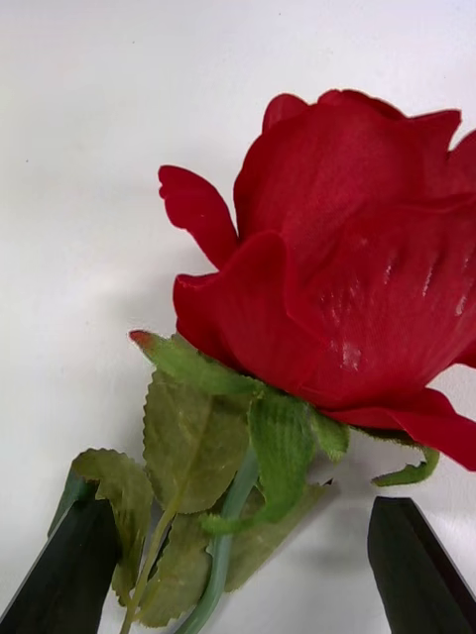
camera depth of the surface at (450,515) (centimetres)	10.1
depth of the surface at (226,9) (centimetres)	16.7
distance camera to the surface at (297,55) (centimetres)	15.3
